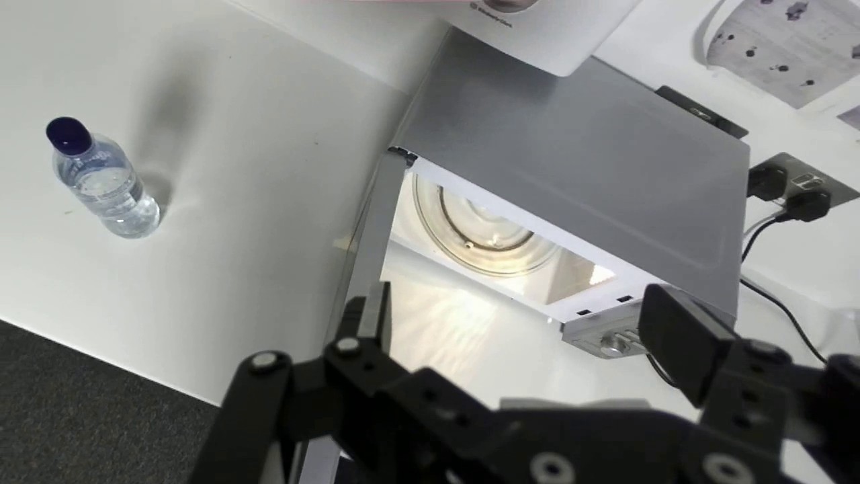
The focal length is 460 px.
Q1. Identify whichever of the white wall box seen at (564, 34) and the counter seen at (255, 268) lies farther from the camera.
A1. The counter is further.

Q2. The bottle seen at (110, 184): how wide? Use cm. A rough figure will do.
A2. That'd be about 6 centimeters.

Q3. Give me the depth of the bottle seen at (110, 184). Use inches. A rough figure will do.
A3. It's about 19 inches away.

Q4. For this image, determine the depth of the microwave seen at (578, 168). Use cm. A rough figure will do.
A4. Approximately 54 centimeters.

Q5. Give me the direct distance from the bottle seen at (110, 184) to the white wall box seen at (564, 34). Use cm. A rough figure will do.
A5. ~51 centimeters

